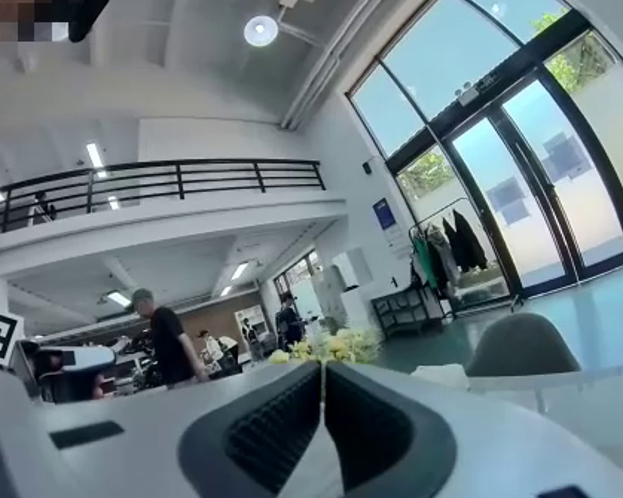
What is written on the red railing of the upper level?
The upper level's railing is black, not red, and no writing is visible on it.
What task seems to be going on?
Unclear; the gripper is just over a table
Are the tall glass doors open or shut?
Shut
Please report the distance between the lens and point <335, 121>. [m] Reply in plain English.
Along the camera's viewing axis, point <335, 121> is 3.99 metres out.
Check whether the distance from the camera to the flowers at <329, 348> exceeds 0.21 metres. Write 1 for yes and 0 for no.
1
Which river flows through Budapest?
The Danube flows through Budapest.
